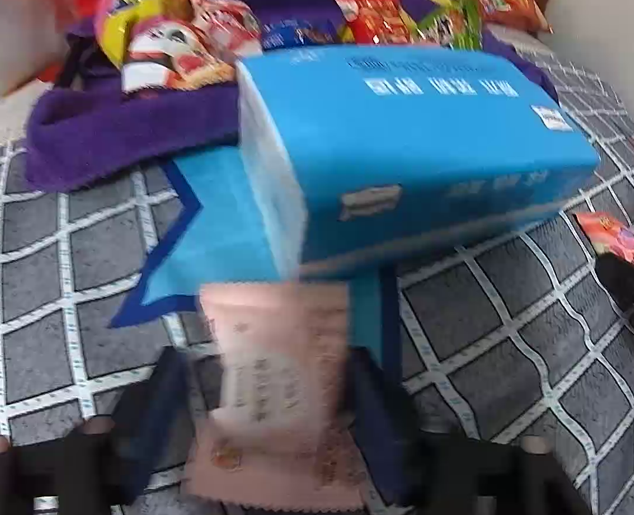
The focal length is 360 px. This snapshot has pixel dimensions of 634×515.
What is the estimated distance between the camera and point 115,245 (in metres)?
0.137

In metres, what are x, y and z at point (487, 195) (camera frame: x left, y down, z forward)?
(-0.062, -0.022, 0.118)

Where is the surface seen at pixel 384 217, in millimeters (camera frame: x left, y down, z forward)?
(-20, -12, 107)

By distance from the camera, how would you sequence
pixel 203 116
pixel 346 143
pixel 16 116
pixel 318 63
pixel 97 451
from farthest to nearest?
pixel 16 116 > pixel 203 116 > pixel 318 63 > pixel 346 143 > pixel 97 451

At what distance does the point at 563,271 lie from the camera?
0.157 meters

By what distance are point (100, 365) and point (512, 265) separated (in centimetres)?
17.9

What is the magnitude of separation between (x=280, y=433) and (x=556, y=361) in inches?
4.80

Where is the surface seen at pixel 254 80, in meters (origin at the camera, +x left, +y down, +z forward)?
(0.021, -0.064, 0.118)

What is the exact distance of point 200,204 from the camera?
15.3 cm

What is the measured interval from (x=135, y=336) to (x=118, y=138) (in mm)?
89

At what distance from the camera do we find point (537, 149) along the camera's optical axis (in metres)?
0.118

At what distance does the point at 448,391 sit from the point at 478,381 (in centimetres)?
1.4

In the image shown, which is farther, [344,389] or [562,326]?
[562,326]

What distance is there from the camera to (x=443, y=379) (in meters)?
0.123

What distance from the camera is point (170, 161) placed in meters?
0.165

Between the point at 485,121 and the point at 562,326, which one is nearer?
the point at 485,121

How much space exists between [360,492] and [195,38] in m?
0.205

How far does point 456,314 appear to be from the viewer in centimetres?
13.9

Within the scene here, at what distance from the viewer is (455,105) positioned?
11.9 centimetres

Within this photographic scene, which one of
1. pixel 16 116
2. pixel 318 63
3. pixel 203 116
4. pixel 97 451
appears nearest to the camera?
pixel 97 451

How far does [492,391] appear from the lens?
121 millimetres

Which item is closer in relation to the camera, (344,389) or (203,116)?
(344,389)

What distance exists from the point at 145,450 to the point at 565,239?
213 mm
